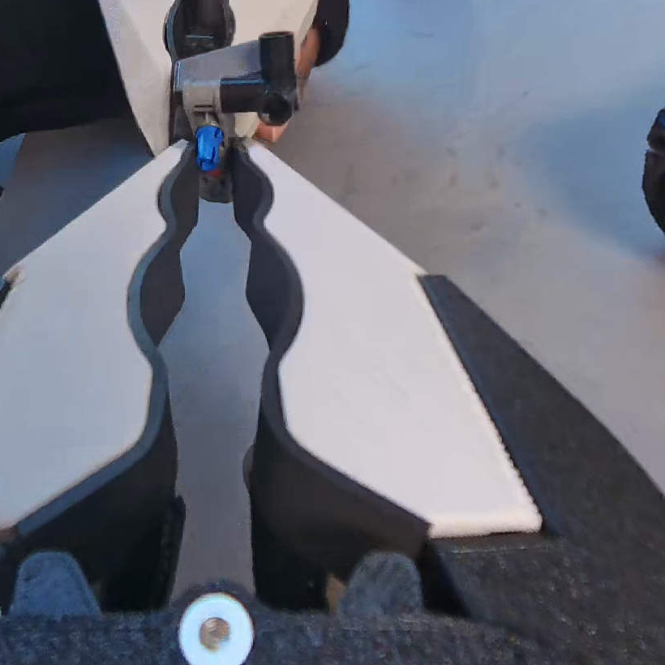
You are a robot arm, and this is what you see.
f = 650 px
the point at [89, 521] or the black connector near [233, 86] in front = the point at [89, 521]
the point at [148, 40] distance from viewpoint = 0.158 meters
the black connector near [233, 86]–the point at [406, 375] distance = 0.076 meters
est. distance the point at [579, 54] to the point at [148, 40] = 0.161 meters
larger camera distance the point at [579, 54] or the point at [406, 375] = the point at [579, 54]
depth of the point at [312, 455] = 0.074 meters
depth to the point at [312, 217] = 0.107 meters
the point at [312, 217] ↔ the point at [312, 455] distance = 0.046 meters
